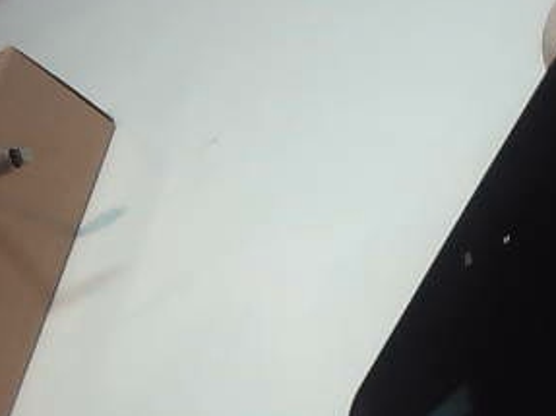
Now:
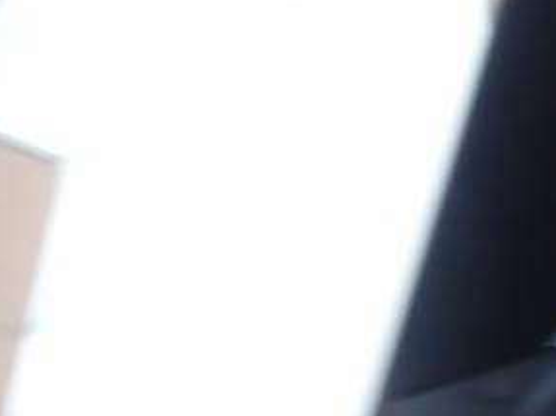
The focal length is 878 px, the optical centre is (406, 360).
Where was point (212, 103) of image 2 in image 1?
[286, 82]
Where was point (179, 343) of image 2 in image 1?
[255, 221]
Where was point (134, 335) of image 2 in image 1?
[209, 221]
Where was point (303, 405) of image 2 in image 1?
[364, 240]
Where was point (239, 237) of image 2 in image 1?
[311, 157]
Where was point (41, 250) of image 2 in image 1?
[97, 177]
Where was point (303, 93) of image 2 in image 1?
[367, 79]
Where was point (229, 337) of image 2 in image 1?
[303, 212]
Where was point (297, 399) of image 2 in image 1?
[360, 238]
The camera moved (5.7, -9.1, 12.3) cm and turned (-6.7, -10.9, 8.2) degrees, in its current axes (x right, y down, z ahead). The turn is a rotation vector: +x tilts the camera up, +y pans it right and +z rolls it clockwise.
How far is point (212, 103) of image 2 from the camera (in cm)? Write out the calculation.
Match in image 1: (286, 82)
Lens distortion: small
Corrected for the turn = (286, 82) rotated by (6.7, 10.9, -8.2) degrees = (405, -23)
Disparity in x = 405 − 212 = 193 px
Pixels from centre = 405 − 406 = -1 px
Depth = (focal length × move right − pixels from centre × move ahead) / disparity = (878 × 5.7 − (-1) × 12.3) / 193 = (5004.6 − (-12.3)) / 193 = 5016.9 / 193 = 26.0 cm
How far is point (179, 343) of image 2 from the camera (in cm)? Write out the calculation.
Match in image 1: (255, 221)
Lens distortion: small
Corrected for the turn = (255, 221) rotated by (6.7, 10.9, -8.2) degrees = (396, 128)
Disparity in x = 396 − 179 = 217 px
Pixels from centre = 396 − 406 = -10 px
Depth = (focal length × move right − pixels from centre × move ahead) / disparity = (878 × 5.7 − (-10) × 12.3) / 217 = (5004.6 − (-123)) / 217 = 5127.6 / 217 = 23.6 cm
